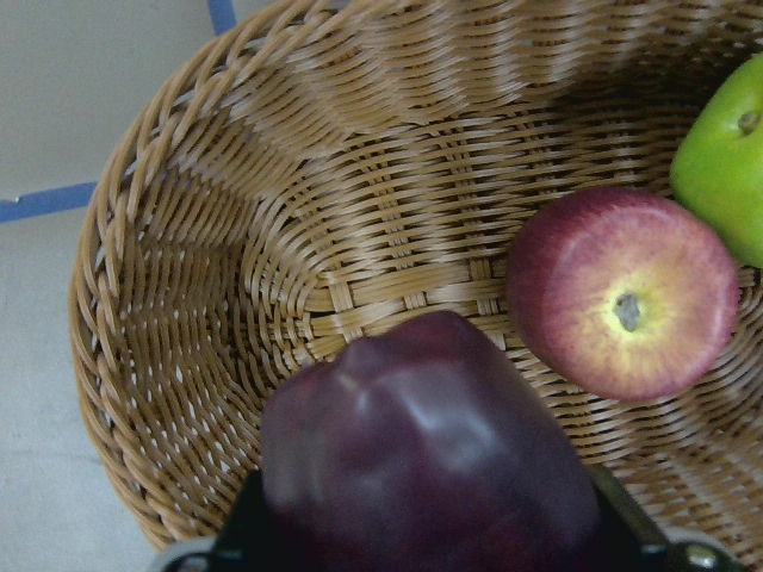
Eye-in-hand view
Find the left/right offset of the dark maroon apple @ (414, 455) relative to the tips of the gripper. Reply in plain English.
Should be 5 mm to the left.
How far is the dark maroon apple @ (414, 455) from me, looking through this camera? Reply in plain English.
Close to 121 mm.
